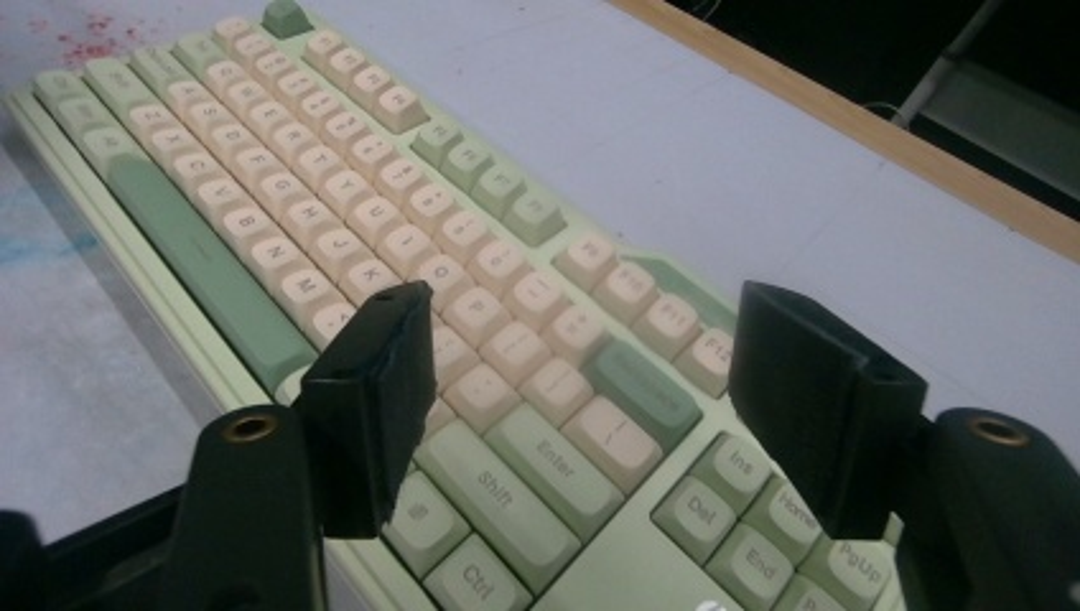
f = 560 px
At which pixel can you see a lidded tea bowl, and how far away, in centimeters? Not in frame
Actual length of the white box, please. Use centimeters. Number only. White box not found
